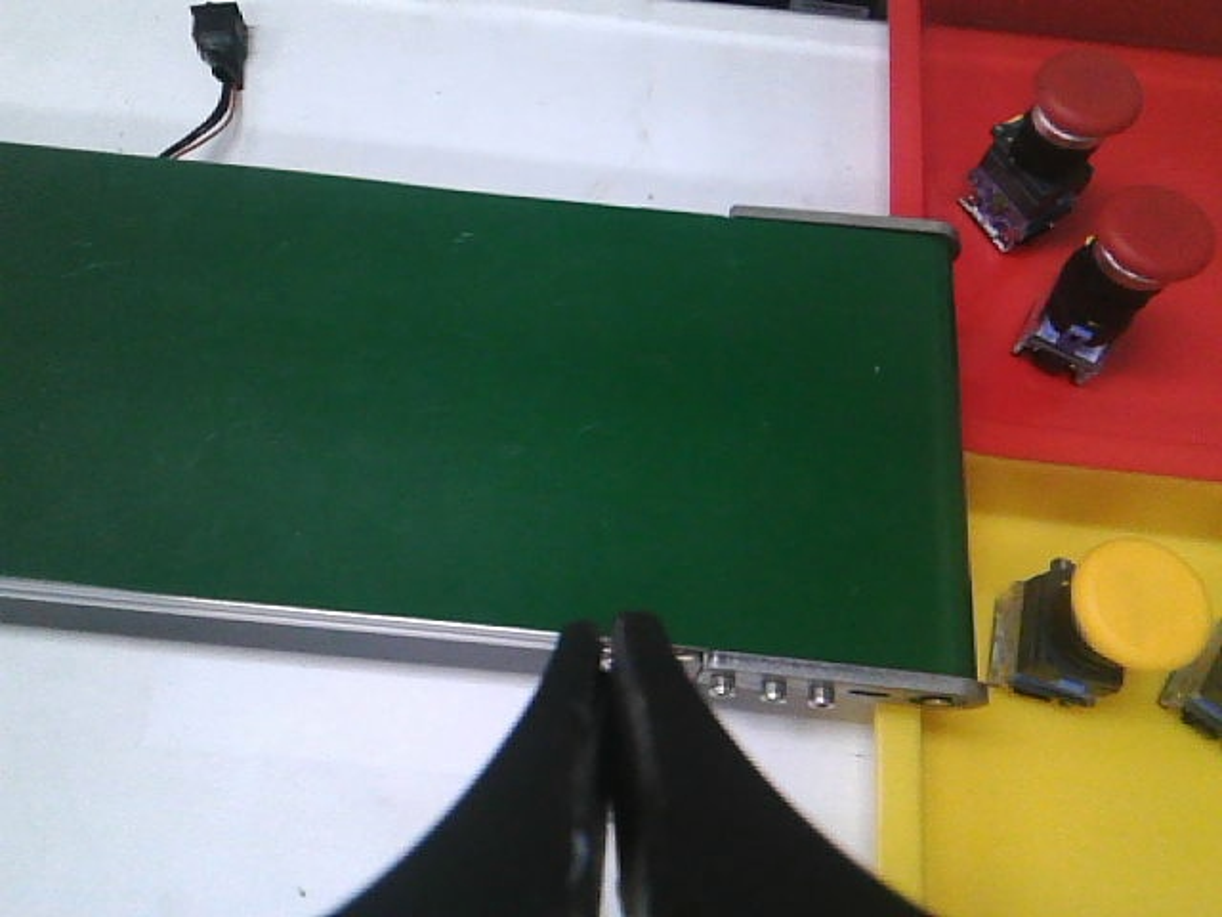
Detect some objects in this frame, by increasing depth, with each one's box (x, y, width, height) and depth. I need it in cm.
yellow push button: [1071, 539, 140, 132], 26.9 cm
green metal panel: [0, 145, 974, 531], 29.8 cm
yellow bin: [876, 455, 346, 462], 31.7 cm
red push button: [1096, 185, 118, 102], 32.1 cm
red push button: [1035, 48, 109, 91], 34.5 cm
black cable connector: [160, 2, 88, 157], 42.4 cm

